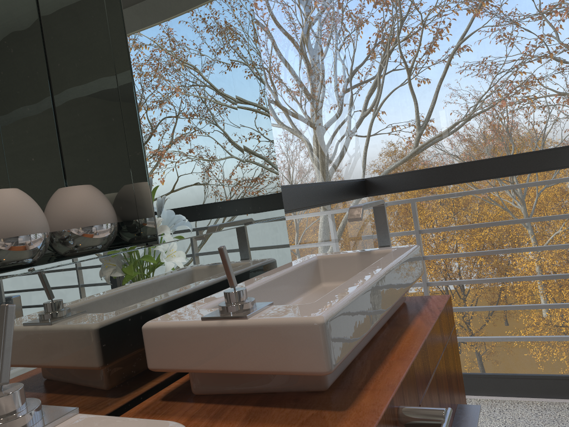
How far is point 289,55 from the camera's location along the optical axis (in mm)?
3858

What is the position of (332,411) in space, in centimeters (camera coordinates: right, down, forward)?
(7, 31, 74)

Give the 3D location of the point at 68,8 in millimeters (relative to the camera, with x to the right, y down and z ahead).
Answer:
(-461, -426, 1051)

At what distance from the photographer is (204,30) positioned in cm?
124

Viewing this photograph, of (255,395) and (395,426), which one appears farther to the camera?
(255,395)

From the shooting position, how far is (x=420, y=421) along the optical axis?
75cm

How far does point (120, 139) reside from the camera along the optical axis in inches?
40.0

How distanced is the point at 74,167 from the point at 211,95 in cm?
37

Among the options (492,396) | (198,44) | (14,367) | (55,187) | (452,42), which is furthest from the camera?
(452,42)

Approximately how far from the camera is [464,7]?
4.25 meters

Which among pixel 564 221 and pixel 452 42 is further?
pixel 564 221

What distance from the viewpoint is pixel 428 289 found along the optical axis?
6.61 metres

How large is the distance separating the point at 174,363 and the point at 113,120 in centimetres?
51

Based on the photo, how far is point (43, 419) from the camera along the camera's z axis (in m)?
0.46

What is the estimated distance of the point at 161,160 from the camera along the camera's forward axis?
1.03 m

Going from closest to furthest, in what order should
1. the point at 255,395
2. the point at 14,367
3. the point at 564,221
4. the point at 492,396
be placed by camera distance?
the point at 14,367
the point at 255,395
the point at 492,396
the point at 564,221

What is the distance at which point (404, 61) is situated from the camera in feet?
45.2

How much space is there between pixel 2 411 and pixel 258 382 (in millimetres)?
473

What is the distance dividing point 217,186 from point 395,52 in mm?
4009

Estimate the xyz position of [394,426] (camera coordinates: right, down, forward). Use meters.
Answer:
(0.17, 0.33, 0.75)

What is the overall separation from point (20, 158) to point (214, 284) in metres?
0.50

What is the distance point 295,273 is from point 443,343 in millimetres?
400

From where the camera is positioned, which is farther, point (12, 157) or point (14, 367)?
point (12, 157)
